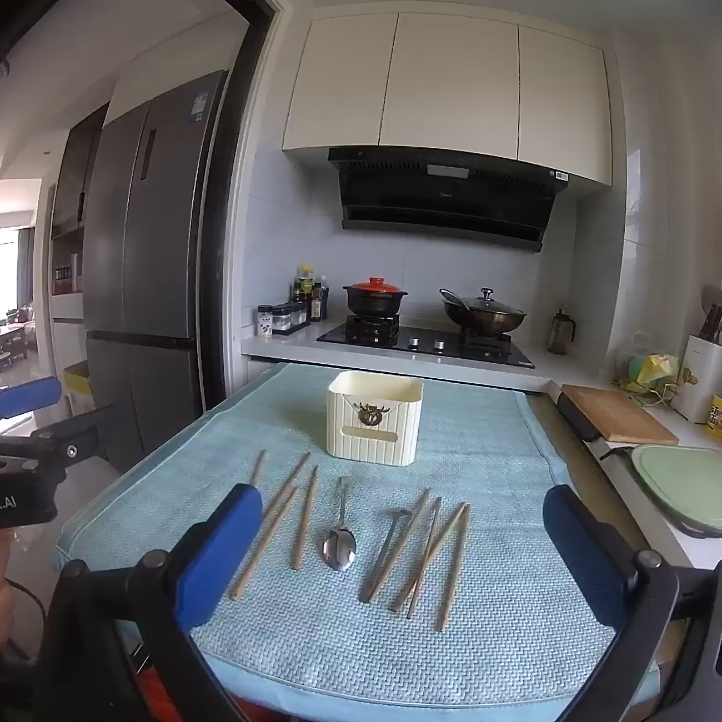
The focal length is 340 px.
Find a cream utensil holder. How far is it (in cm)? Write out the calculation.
Position in the image: (374, 412)
Edges: (326, 412), (418, 423)
Span in pixels = sqrt((418 - 326)**2 + (423 - 412)**2) = 93 px
Physical span ~ 15.5 cm
Depth = focal length * physical span / span in pixels = 340 * 15.5 / 93 = 56.7 cm
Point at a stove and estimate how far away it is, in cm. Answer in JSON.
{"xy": [358, 332], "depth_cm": 124.8}
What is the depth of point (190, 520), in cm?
38.3
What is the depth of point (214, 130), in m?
0.771
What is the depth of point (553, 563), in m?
0.380
